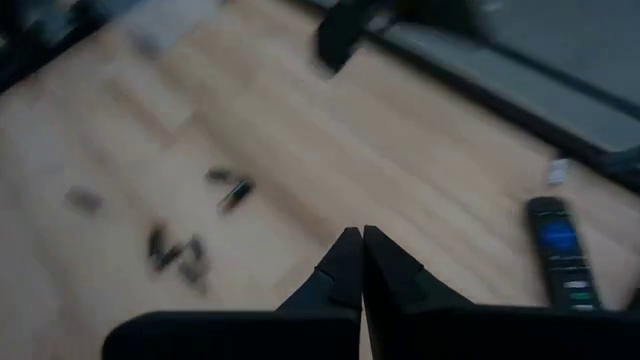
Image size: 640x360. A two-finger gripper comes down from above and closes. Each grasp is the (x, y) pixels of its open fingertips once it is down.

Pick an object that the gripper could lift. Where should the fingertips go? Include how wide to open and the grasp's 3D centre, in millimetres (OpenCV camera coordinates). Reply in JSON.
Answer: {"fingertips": [[525, 248], [585, 248]], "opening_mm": 56, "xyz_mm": [238, 68, 330]}

